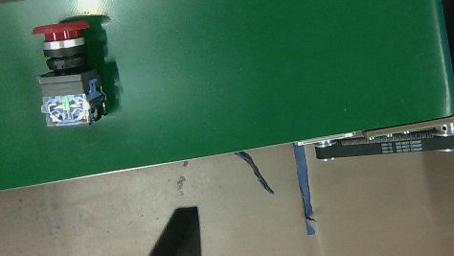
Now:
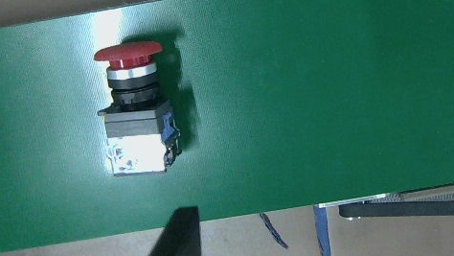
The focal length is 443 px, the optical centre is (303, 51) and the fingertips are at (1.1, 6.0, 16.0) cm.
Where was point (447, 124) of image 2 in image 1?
[400, 75]
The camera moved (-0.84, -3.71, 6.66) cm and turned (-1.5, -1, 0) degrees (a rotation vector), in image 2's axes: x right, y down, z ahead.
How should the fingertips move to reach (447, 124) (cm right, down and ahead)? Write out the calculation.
Same point in image 1: (400, 75)
Lens distortion: small
Corrected for the turn = (400, 75) rotated by (1.5, 1, 0) degrees = (408, 63)
Parallax in y = 63 - 124 = -61 px
Pixels from centre = 63 - 51 = 12 px
Depth = (focal length * move down - pixels from centre * move ahead) / parallax = (443 * (-3.71) - 12 * 6.66) / (-61) = (-1643.53 - 79.92) / (-61) = -1723.45 / (-61) = 28.3 cm
Right of the camera = (x - centre x) * depth / focal length = (447 - 303) * 28.3 / 443 = 9.2 cm
Down from the camera = (y - centre y) * depth / focal length = (124 - 51) * 28.3 / 443 = 4.7 cm
Offset = (right, down, depth) - fingertips = (9.2, 4.7, 28.3) - (1.1, 6.0, 16.0) = (8.1, -1.3, 12.3) cm
Between the fingers? no
